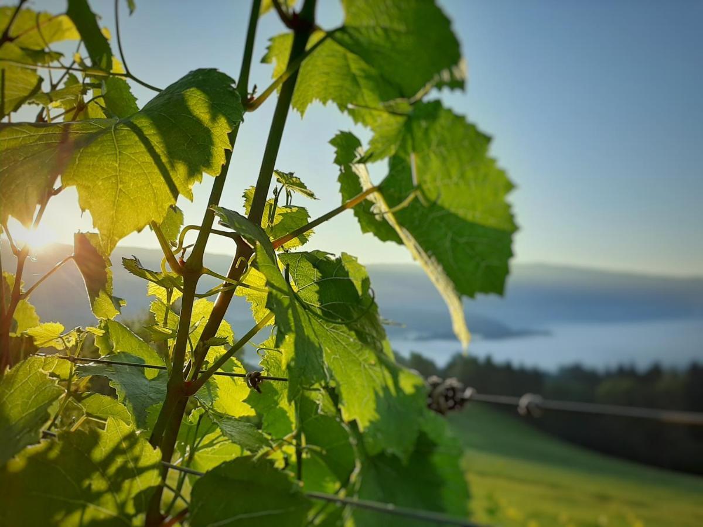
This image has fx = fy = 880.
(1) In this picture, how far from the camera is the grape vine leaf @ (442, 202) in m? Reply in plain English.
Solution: Relative to the camera, the grape vine leaf @ (442, 202) sits at a depth of 0.584 m.
